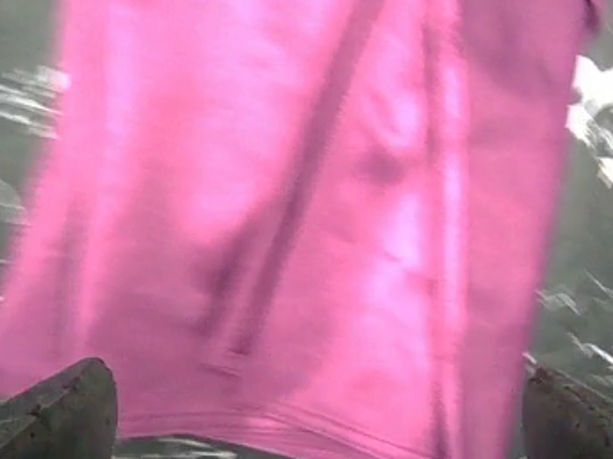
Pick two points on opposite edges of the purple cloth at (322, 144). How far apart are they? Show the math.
Actual size ≈ 17.4 cm
Edge pixels: (67, 86), (559, 199)
Size in pixels = √((559 − 67)² + (199 − 86)²) = 505 px
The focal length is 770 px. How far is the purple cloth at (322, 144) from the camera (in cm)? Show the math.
Depth = focal length × actual size ÷ size in pixels = 770 × 17.4 ÷ 505 = 26.5 cm
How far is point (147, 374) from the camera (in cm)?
25.9
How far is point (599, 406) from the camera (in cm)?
11.7
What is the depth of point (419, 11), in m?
0.26
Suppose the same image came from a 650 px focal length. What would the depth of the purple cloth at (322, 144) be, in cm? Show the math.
Depth = focal length × actual size ÷ size in pixels = 650 × 17.4 ÷ 505 = 22.4 cm
